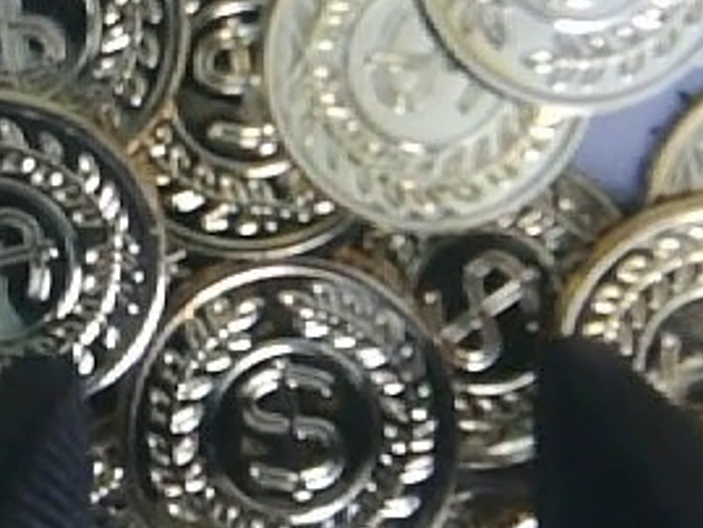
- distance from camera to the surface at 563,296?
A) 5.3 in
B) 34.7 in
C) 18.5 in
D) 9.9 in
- A
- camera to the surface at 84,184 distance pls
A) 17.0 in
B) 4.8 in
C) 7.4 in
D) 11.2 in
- B
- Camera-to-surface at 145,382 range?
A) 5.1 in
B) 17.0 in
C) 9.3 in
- A
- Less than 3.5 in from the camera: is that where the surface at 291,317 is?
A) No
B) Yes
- A
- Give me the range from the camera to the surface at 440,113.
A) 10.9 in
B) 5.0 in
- B
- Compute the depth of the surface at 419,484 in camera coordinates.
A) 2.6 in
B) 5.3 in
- B
